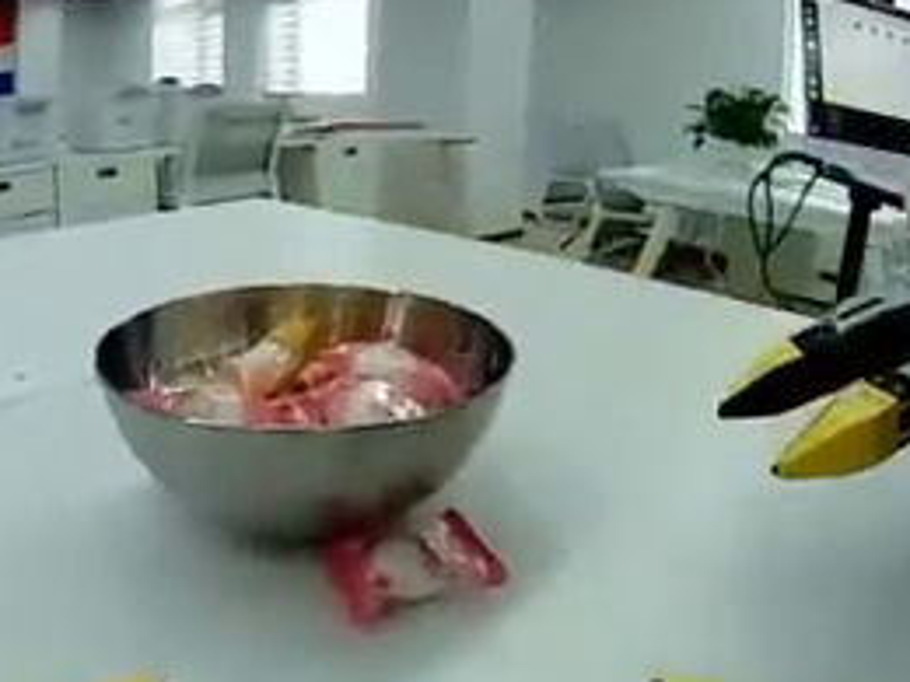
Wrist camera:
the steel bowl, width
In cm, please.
15.8cm.

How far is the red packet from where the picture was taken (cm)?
29.9cm.

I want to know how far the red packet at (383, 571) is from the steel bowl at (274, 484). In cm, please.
6.3cm.

